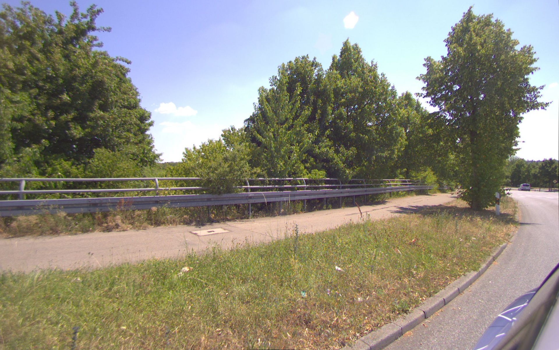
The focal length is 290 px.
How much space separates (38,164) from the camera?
25.2 ft

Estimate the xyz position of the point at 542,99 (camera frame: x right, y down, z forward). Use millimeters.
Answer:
(10226, -2664, 11096)

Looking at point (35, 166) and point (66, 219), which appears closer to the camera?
point (66, 219)

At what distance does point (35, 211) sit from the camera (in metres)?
5.86

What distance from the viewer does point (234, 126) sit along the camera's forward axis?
1018 centimetres

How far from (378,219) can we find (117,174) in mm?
7092

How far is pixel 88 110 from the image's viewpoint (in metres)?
9.26

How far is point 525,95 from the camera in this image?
11.1 m

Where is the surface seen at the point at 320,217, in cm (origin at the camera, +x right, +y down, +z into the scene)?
(139, 134, 887)

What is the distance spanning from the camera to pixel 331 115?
13.7 m

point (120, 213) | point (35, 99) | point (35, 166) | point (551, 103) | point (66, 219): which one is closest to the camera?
point (66, 219)

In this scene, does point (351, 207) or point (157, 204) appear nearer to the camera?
point (157, 204)

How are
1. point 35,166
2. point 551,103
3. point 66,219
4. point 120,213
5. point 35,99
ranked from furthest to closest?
point 551,103 > point 35,99 > point 35,166 > point 120,213 > point 66,219

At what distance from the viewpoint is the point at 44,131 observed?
780 centimetres

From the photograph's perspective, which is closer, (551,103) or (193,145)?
(193,145)

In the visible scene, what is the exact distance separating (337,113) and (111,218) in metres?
10.6

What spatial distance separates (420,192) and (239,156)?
18.4 meters

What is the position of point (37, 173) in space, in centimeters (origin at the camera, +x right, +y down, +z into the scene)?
(-612, 3, 741)

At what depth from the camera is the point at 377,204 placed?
13588 mm

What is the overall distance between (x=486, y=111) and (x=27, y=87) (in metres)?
17.2

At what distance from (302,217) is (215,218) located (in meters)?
2.56

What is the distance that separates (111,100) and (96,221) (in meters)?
4.77

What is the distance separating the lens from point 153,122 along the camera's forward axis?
14.0 metres
